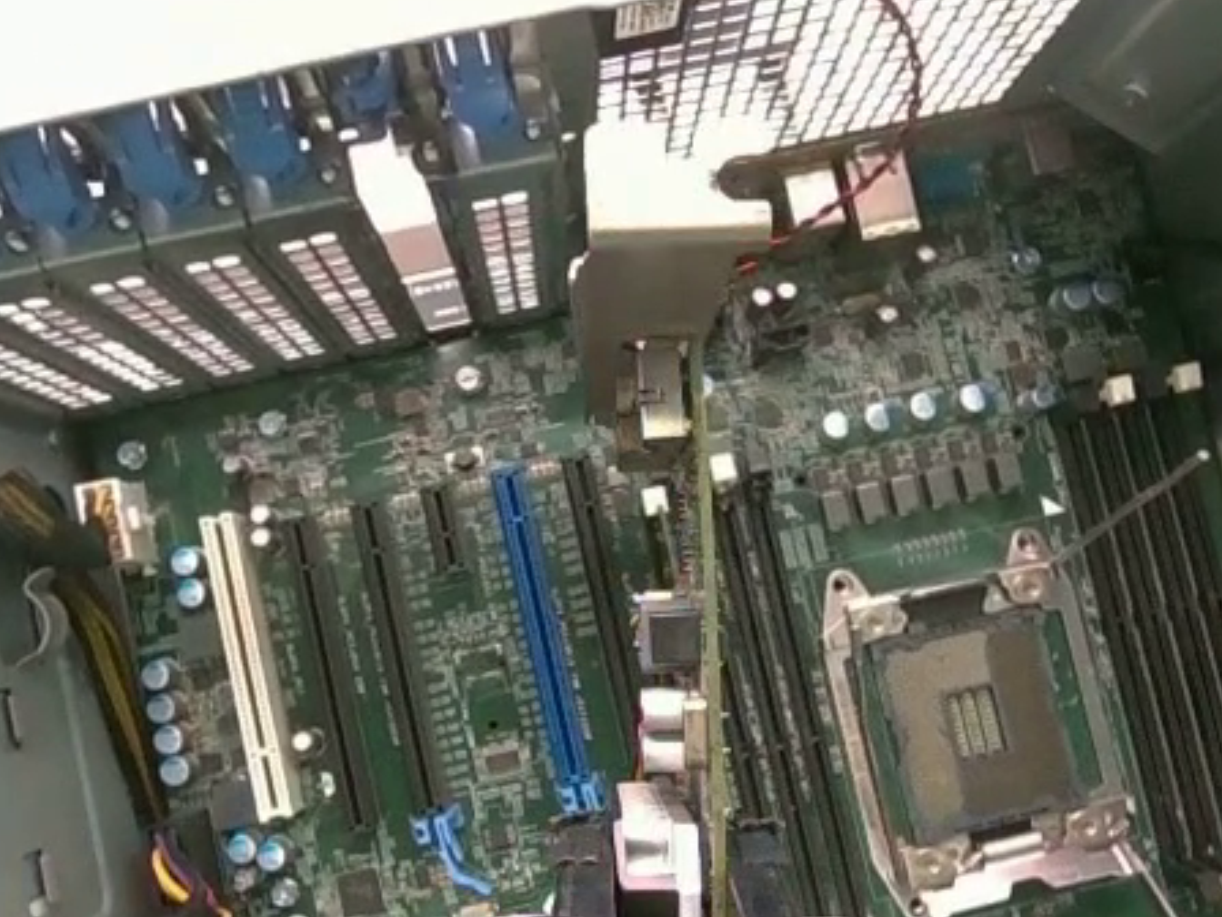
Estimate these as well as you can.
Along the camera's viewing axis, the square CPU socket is 307 mm out.
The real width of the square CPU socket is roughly 48 mm.
